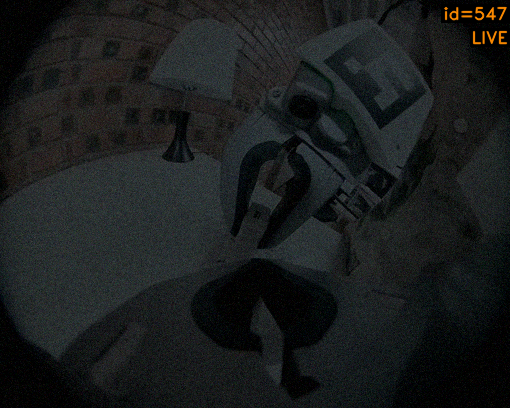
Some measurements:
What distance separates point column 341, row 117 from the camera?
approximately 7.7 cm
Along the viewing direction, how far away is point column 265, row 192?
approximately 30.8 cm
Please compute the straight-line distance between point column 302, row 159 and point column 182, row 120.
approximately 32.6 cm
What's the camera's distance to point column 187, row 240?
approximately 13.4 cm
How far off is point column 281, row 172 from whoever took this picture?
approximately 171.6 cm
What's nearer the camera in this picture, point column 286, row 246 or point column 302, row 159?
point column 302, row 159
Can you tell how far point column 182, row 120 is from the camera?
approximately 25.0 cm
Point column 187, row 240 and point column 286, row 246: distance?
approximately 14.2 cm
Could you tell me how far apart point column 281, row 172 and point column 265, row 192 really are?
approximately 150.7 cm
